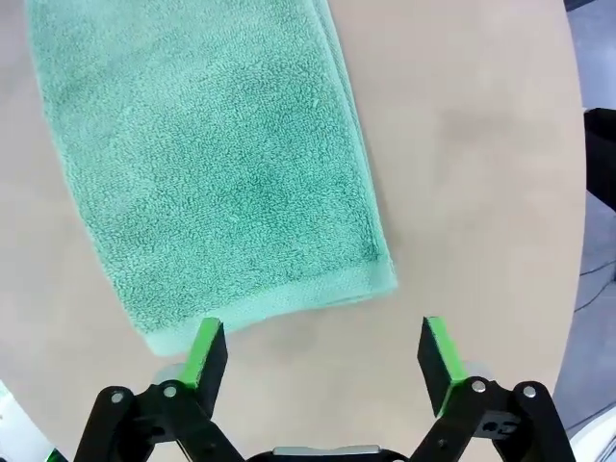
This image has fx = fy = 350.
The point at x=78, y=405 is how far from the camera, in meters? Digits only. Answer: 0.262
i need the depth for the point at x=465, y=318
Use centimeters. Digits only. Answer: 22.3
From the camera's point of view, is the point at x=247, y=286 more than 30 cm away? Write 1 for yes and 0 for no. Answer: 0
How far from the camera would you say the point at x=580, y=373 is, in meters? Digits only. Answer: 1.400
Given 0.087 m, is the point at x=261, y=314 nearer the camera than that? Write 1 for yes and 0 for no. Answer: 0
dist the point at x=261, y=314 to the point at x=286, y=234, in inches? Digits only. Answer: 2.2
